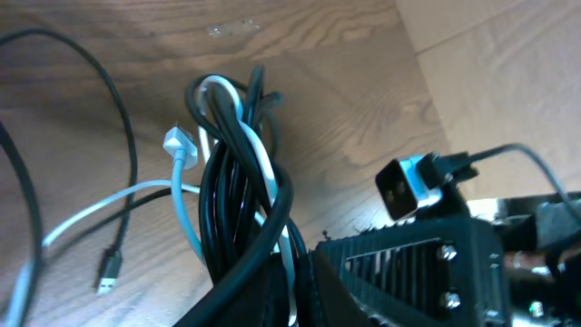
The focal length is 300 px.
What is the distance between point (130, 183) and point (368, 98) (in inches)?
17.10

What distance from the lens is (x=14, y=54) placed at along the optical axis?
238 mm

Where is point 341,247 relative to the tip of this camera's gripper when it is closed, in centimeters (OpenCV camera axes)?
(2.5, 0.7, 4.9)

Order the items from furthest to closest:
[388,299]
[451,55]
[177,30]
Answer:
1. [451,55]
2. [177,30]
3. [388,299]

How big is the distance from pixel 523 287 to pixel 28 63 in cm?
39.3

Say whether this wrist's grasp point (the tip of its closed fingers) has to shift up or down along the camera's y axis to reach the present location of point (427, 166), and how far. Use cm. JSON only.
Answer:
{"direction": "up", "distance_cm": 3.2}

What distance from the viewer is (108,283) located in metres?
0.250

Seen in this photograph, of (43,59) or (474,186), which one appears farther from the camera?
(474,186)

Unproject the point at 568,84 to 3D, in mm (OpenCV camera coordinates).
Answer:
(533, -154, 564)

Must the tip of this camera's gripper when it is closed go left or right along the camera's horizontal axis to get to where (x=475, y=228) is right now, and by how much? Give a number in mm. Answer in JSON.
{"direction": "right", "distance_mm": 84}

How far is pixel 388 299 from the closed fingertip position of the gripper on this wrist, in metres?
0.058

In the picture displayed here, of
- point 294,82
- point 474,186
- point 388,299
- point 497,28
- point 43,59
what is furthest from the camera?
point 474,186

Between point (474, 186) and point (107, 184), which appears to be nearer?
point (107, 184)

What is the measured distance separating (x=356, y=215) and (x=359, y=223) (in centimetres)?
1.5

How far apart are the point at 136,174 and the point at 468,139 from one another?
736 millimetres

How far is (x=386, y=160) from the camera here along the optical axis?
56.1 cm

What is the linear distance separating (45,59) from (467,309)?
34.5 cm

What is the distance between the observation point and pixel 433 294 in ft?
0.411

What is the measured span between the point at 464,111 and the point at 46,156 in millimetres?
779

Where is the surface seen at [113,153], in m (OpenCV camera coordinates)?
(-0.165, -0.009, 0.271)

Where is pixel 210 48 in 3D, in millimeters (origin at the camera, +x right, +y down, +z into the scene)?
(-101, -140, 357)

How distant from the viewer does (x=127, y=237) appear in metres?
0.266

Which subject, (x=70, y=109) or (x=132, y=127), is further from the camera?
(x=132, y=127)

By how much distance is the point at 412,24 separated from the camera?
0.702 metres

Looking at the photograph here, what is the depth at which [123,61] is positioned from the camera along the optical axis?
290 mm

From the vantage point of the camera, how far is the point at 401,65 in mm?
674

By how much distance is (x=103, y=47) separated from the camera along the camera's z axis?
280 millimetres
